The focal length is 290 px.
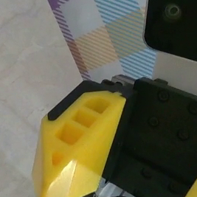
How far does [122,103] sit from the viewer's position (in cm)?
14.7

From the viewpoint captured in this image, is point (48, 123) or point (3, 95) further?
point (3, 95)

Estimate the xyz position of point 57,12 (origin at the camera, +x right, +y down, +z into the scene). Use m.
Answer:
(-0.105, -0.217, 0.737)

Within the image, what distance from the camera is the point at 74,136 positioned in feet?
0.42

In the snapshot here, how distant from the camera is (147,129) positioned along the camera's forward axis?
0.17 metres

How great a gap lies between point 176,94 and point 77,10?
60.8 centimetres

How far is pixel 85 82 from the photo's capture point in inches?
6.12

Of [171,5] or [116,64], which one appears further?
[116,64]

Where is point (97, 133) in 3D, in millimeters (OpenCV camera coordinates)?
(-1, 15, 131)

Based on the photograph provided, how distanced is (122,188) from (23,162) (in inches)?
12.99

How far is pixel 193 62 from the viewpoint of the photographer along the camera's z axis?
0.16m

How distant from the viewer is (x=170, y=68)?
16.6cm

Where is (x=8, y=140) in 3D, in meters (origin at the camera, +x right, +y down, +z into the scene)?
(-0.146, 0.069, 0.455)

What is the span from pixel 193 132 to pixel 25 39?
46.6 cm

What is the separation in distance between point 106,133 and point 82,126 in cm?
1.4

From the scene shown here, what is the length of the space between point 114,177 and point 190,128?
5.5cm

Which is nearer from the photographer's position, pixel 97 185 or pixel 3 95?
pixel 97 185

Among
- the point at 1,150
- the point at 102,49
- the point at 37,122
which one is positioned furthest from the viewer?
the point at 102,49

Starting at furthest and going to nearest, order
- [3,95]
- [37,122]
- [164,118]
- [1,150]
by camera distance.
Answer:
[37,122] → [3,95] → [1,150] → [164,118]

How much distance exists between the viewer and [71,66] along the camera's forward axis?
2.232 feet

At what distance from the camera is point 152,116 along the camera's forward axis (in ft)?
0.54

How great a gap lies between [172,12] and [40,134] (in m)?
0.08

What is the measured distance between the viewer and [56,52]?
0.64 metres
